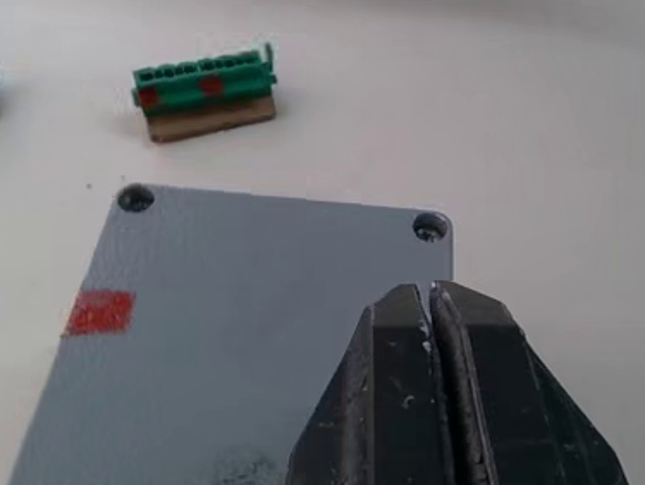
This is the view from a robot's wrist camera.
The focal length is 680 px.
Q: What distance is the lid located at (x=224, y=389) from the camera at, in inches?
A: Somewhere near 4.7in.
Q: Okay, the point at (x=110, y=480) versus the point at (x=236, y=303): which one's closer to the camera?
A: The point at (x=110, y=480) is closer to the camera.
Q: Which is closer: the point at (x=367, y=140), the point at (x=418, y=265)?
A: The point at (x=418, y=265) is closest.
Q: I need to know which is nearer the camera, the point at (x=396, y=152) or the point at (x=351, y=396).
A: The point at (x=351, y=396), it seems.
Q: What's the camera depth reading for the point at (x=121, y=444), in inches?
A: Maybe 4.4in.
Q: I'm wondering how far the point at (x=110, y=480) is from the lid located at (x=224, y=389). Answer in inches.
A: Roughly 0.9in.
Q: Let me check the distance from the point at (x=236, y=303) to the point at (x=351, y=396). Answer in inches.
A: 2.5in
